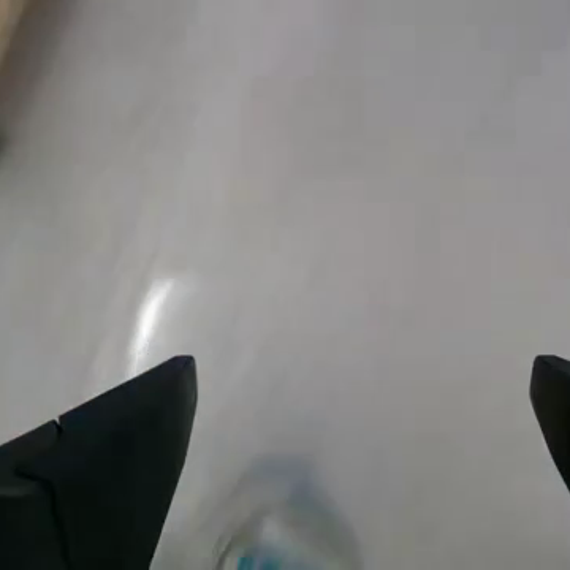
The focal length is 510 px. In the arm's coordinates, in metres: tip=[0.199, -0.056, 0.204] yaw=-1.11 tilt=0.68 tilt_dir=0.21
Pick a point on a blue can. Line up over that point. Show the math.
Blue can: at (284, 531)
Going straight down, the gripper lands at: (261, 432)
Gap right in the image ~ 0.018 m
Gap up in the image ~ -0.063 m
Image right, in the arm's axes = (cos(yaw), sin(yaw)) = (cos(-1.11), sin(-1.11)) = (0.445, -0.896)
Image up, in the arm's axes = (-sin(yaw), cos(yaw)) = (0.896, 0.445)
Move = gap right * image right + gap up * image up = 0.018 * (0.445, -0.896) + (-0.063) * (0.896, 0.445) = (-0.048, -0.044) m
Goal = tip + move = (0.199, -0.056) + (-0.048, -0.044) = (0.151, -0.100) m
Length of the move = sqrt((-0.048)**2 + (-0.044)**2) = 0.065 m
Already lined up (within 0.02 m)? 0.065 >= 0.02, so no
